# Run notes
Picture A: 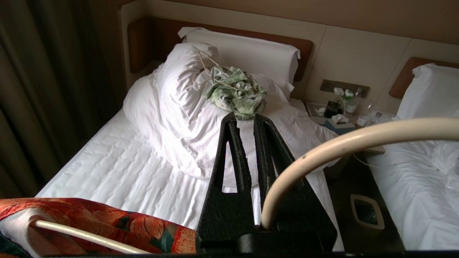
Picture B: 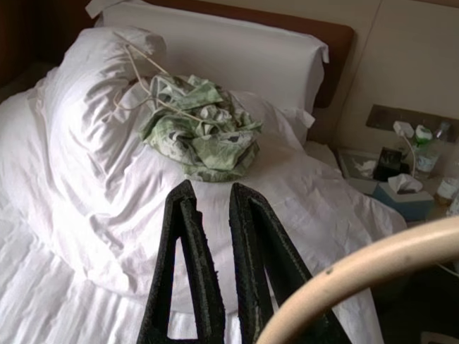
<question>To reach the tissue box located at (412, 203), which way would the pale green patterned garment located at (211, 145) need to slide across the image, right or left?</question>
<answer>Right.</answer>
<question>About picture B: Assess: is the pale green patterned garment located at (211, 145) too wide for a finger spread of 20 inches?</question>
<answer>No.</answer>
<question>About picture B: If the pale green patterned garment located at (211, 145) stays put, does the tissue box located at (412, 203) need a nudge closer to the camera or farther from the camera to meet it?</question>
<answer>Closer.</answer>
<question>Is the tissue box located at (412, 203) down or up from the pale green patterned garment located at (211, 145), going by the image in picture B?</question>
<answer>Down.</answer>
